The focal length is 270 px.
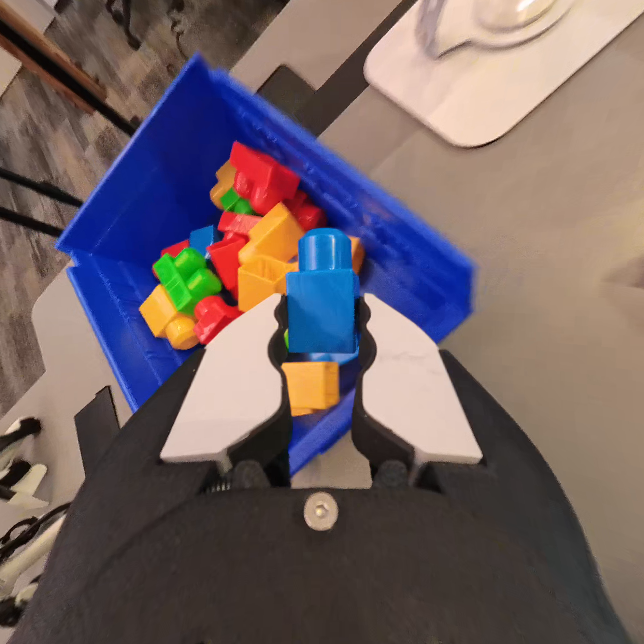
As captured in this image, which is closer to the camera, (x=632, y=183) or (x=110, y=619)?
(x=110, y=619)

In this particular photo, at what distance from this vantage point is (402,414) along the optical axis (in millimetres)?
71

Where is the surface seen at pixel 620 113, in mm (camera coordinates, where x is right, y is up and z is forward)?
(220, 153, 200)

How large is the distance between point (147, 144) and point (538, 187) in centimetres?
32.9

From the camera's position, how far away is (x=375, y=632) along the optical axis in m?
0.037

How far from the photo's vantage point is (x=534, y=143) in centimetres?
21.8

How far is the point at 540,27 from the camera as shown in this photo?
0.220 meters

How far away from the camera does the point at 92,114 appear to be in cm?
189.9

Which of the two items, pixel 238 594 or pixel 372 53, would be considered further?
pixel 372 53

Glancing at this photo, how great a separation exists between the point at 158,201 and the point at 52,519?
21.46 inches

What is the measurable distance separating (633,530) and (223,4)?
2.524 m

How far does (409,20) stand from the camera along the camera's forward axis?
267 mm

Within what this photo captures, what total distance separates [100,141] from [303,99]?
2.295 meters

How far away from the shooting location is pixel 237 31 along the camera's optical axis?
59.12 inches

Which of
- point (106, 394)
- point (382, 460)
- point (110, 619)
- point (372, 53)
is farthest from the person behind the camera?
point (106, 394)

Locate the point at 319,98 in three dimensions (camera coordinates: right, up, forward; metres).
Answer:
(-0.002, 0.244, 0.300)

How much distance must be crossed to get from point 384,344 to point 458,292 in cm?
9.1

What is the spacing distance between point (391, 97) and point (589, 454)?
13.18 inches

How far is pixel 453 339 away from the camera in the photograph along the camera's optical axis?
0.723 feet

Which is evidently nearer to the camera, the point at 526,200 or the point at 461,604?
the point at 461,604

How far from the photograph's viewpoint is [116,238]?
28.2cm

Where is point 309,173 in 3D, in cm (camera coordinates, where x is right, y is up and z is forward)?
(-1.0, 11.4, 21.1)

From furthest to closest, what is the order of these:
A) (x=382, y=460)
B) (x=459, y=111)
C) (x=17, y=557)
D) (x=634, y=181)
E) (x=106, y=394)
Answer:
(x=17, y=557), (x=106, y=394), (x=459, y=111), (x=634, y=181), (x=382, y=460)
